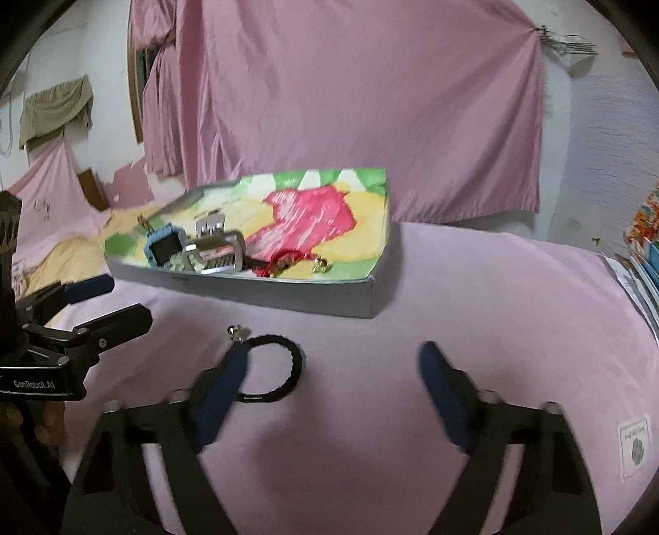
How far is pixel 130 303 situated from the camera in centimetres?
21.1

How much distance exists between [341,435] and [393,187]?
0.96 meters

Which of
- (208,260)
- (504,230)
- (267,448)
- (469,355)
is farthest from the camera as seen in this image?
(504,230)

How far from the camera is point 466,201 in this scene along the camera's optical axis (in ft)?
2.93

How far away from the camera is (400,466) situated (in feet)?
0.33

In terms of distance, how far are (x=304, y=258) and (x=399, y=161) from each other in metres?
0.82

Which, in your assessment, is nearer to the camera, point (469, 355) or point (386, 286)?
point (469, 355)

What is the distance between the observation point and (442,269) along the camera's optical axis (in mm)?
224

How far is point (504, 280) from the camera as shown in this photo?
0.20 m

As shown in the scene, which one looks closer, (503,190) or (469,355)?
(469,355)

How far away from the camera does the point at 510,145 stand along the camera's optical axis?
2.361 feet

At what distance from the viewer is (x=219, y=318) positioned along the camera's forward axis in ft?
0.63

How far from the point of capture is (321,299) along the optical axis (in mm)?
177

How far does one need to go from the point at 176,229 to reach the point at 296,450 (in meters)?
0.26

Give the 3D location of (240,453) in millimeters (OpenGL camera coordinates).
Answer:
(-50, -98, -109)

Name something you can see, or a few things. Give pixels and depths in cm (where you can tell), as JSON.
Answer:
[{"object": "tray", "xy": [288, 294], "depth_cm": 18.1}, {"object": "black hair tie", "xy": [274, 373]}]

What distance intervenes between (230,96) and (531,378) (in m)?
1.19

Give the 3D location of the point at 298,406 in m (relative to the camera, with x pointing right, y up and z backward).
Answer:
(-0.019, -0.075, -0.133)
